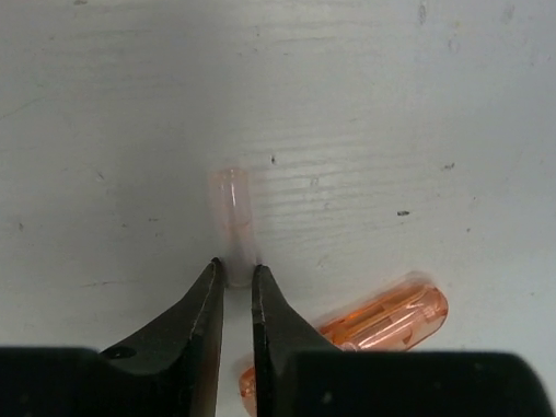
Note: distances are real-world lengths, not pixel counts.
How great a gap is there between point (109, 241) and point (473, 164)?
0.416 feet

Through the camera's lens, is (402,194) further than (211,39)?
Yes

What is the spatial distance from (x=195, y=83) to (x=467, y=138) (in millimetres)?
92

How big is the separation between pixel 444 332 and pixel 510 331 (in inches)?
1.23

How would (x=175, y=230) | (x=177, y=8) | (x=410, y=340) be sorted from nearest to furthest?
(x=177, y=8), (x=175, y=230), (x=410, y=340)

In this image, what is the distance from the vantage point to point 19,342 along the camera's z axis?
144 millimetres

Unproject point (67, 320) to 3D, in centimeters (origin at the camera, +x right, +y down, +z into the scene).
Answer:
(-7.4, 3.9, 14.4)

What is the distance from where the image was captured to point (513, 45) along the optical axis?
141mm

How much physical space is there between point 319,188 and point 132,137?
62mm

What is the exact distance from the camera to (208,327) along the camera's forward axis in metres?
0.094

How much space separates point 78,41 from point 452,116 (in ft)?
0.383

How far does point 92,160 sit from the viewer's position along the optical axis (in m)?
0.127

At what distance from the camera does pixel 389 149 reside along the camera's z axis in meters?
0.145

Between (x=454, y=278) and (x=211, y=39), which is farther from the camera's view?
(x=454, y=278)

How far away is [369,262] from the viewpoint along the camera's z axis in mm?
159

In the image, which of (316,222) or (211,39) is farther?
(316,222)

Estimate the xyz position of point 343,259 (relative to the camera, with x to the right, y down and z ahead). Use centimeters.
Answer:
(2.4, 1.9, 15.7)

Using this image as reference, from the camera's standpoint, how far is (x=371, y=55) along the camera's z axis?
0.436 feet

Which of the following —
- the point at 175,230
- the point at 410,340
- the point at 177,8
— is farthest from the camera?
the point at 410,340

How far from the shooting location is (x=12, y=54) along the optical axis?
0.373ft

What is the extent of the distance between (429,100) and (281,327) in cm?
9.3

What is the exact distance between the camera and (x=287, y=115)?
0.441ft

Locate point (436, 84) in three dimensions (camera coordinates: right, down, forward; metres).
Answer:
(0.050, -0.039, 0.140)
